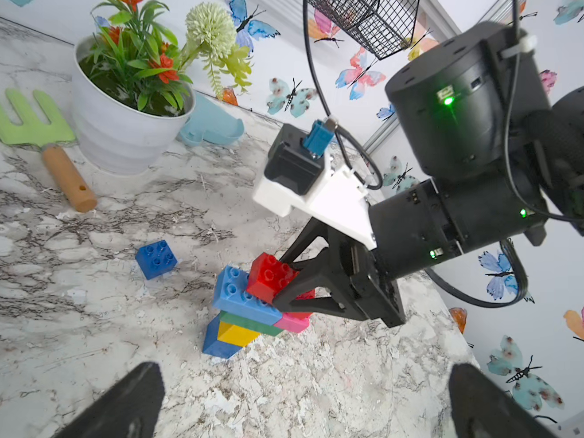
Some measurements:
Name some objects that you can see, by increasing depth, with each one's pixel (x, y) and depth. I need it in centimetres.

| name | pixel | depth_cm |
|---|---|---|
| yellow toy brick | [235, 335] | 30.0 |
| blue toy brick | [212, 346] | 31.8 |
| blue toy brick | [154, 260] | 33.6 |
| white flower pot | [116, 137] | 33.6 |

